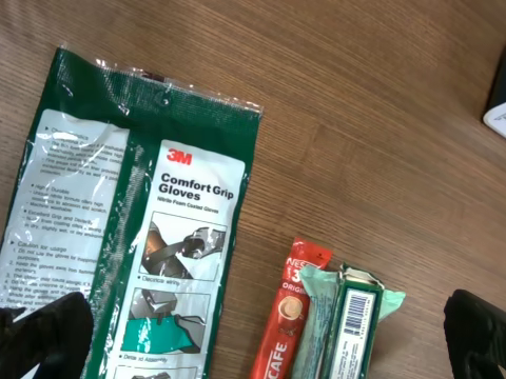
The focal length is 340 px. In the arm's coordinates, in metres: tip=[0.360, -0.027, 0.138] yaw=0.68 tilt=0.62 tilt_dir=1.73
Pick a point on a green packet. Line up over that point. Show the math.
Green packet: at (135, 170)
Where the gripper would land: (199, 256)
Offset right in the image ≈ -0.041 m
Offset up in the image ≈ 0.055 m
Image right, in the arm's axes = (cos(yaw), sin(yaw)) = (cos(0.68), sin(0.68)) = (0.778, 0.629)
Image up, in the arm's axes = (-sin(yaw), cos(yaw)) = (-0.629, 0.778)
Move = offset right × image right + offset up × image up = -0.041 × (0.778, 0.629) + 0.055 × (-0.629, 0.778) = (-0.066, 0.017) m
New position = tip + move = (0.360, -0.027) + (-0.066, 0.017) = (0.294, -0.010) m
Distance to move = √((-0.066)² + 0.017²) = 0.068 m
Already lined up (within 0.02 m)? 0.068 ≥ 0.02, so no
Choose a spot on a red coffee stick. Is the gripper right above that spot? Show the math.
Red coffee stick: at (308, 254)
Where the gripper would land: (199, 256)
Offset right in the image ≈ 0.081 m
Offset up in the image ≈ -0.002 m
Image right, in the arm's axes = (cos(yaw), sin(yaw)) = (cos(0.68), sin(0.68)) = (0.778, 0.629)
Image up, in the arm's axes = (-sin(yaw), cos(yaw)) = (-0.629, 0.778)
Move = offset right × image right + offset up × image up = 0.081 × (0.778, 0.629) + (-0.002) × (-0.629, 0.778) = (0.064, 0.049) m
New position = tip + move = (0.360, -0.027) + (0.064, 0.049) = (0.424, 0.022) m
Distance to move = √(0.064² + 0.049²) = 0.081 m
Lined up (within 0.02 m)? 0.081 ≥ 0.02, so no
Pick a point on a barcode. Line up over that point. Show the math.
Barcode: at (357, 300)
Where the gripper would land: (199, 256)
Offset right in the image ≈ 0.086 m
Offset up in the image ≈ -0.023 m
Image right, in the arm's axes = (cos(yaw), sin(yaw)) = (cos(0.68), sin(0.68)) = (0.778, 0.629)
Image up, in the arm's axes = (-sin(yaw), cos(yaw)) = (-0.629, 0.778)
Move = offset right × image right + offset up × image up = 0.086 × (0.778, 0.629) + (-0.023) × (-0.629, 0.778) = (0.081, 0.036) m
New position = tip + move = (0.360, -0.027) + (0.081, 0.036) = (0.441, 0.009) m
Distance to move = √(0.081² + 0.036²) = 0.089 m
Already lined up (within 0.02 m)? 0.089 ≥ 0.02, so no
